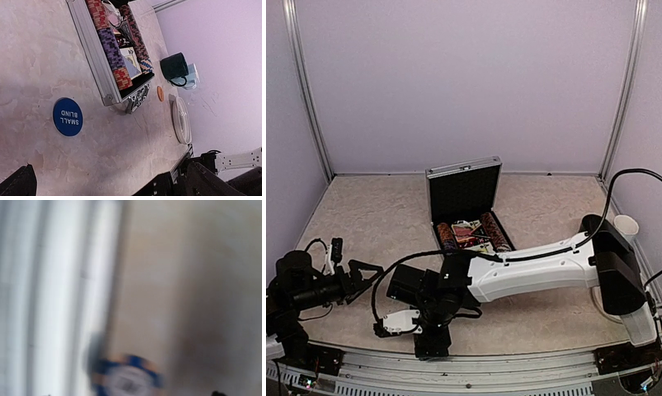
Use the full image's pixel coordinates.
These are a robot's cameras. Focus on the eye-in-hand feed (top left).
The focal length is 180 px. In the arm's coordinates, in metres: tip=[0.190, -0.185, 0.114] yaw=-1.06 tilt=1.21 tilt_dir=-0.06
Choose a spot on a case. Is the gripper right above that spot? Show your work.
Case: pixel (90, 49)
Going straight down, the gripper lands at: (17, 168)
Offset right in the image ≈ 0.089 m
Offset up in the image ≈ 0.183 m
Image right, in the arm's axes = (cos(yaw), sin(yaw)) = (cos(-1.06), sin(-1.06)) = (0.489, -0.872)
Image up, in the arm's axes = (-sin(yaw), cos(yaw)) = (0.872, 0.489)
Move = offset right × image right + offset up × image up = 0.089 × (0.489, -0.872) + 0.183 × (0.872, 0.489) = (0.203, 0.012) m
Goal = tip + move = (0.190, -0.185) + (0.203, 0.012) = (0.393, -0.173) m
Distance to move = √(0.203² + 0.012²) = 0.203 m
Lined up (within 0.02 m)? 0.203 ≥ 0.02, so no
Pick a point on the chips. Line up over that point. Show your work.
Chips: pixel (108, 47)
Going straight down, the gripper lands at: (17, 168)
Offset right in the image ≈ 0.105 m
Offset up in the image ≈ 0.187 m
Image right, in the arm's axes = (cos(yaw), sin(yaw)) = (cos(-1.06), sin(-1.06)) = (0.489, -0.872)
Image up, in the arm's axes = (-sin(yaw), cos(yaw)) = (0.872, 0.489)
Move = offset right × image right + offset up × image up = 0.105 × (0.489, -0.872) + 0.187 × (0.872, 0.489) = (0.214, 0.000) m
Goal = tip + move = (0.190, -0.185) + (0.214, 0.000) = (0.404, -0.185) m
Distance to move = √(0.214² + 0.000²) = 0.214 m
Already lined up (within 0.02 m)? 0.214 ≥ 0.02, so no
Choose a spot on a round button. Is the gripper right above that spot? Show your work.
Round button: pixel (68, 116)
Going straight down, the gripper lands at: (17, 168)
Offset right in the image ≈ 0.061 m
Offset up in the image ≈ 0.069 m
Image right, in the arm's axes = (cos(yaw), sin(yaw)) = (cos(-1.06), sin(-1.06)) = (0.489, -0.872)
Image up, in the arm's axes = (-sin(yaw), cos(yaw)) = (0.872, 0.489)
Move = offset right × image right + offset up × image up = 0.061 × (0.489, -0.872) + 0.069 × (0.872, 0.489) = (0.090, -0.019) m
Goal = tip + move = (0.190, -0.185) + (0.090, -0.019) = (0.280, -0.204) m
Distance to move = √(0.090² + (-0.019)²) = 0.092 m
Lined up (within 0.02 m)? 0.092 ≥ 0.02, so no
